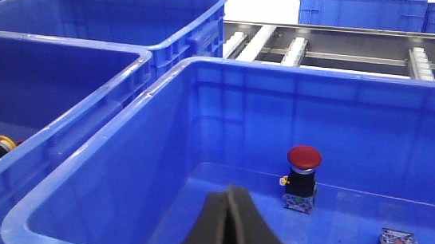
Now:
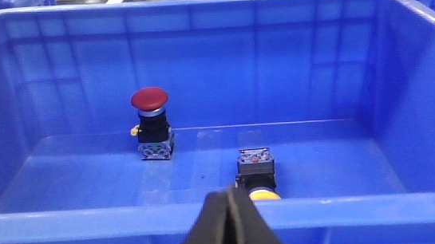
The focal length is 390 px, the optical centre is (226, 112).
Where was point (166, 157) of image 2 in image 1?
[306, 211]
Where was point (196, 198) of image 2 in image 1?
out of view
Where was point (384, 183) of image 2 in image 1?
out of view
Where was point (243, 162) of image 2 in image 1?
[385, 242]
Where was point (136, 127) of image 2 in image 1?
[285, 177]
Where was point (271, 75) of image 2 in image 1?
[427, 157]
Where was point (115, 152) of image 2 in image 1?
[260, 192]
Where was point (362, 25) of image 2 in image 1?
out of view
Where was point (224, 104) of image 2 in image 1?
[370, 173]
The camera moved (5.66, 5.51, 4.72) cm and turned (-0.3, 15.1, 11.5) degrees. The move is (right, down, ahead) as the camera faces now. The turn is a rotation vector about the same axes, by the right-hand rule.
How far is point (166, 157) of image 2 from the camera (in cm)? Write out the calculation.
In image 1: (306, 211)
Lens distortion: small
With the camera's turn undone = (306, 211) rotated by (0.3, -15.1, -11.5) degrees = (220, 199)
Disparity in x = 220 - 166 = 54 px
Pixels from centre = 220 - 226 = -6 px
Depth = (focal length * move right - pixels from centre * move ahead) / disparity = (390 * 5.66 - (-6) * 4.72) / 54 = (2207.4 - (-28.32)) / 54 = 2235.72 / 54 = 41.4 cm
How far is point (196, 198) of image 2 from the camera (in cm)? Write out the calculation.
In image 1: out of view, so can't triangulate
Depth by eye: about 36.7 cm
